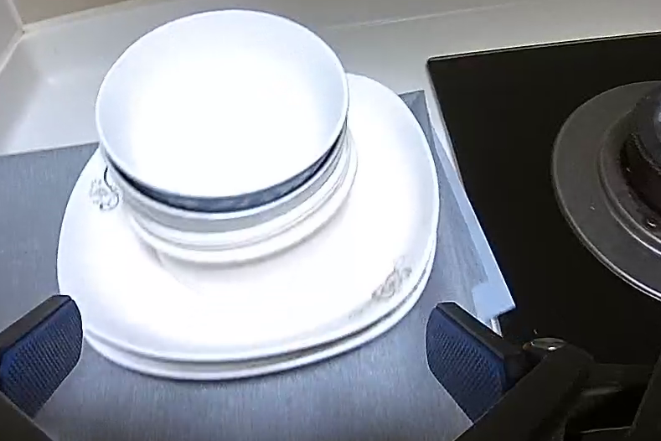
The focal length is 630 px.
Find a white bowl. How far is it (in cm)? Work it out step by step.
Location: (220, 107)
Edge pixels: (95, 110), (347, 110)
Size in pixels = 347 - 95 = 252 px
Actual size ≈ 11.6 cm
Depth = focal length · actual size / size in pixels = 630 · 11.6 / 252 = 29.0 cm
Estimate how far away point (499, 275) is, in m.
0.30
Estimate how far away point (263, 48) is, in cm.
31.1
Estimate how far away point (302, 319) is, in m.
0.30
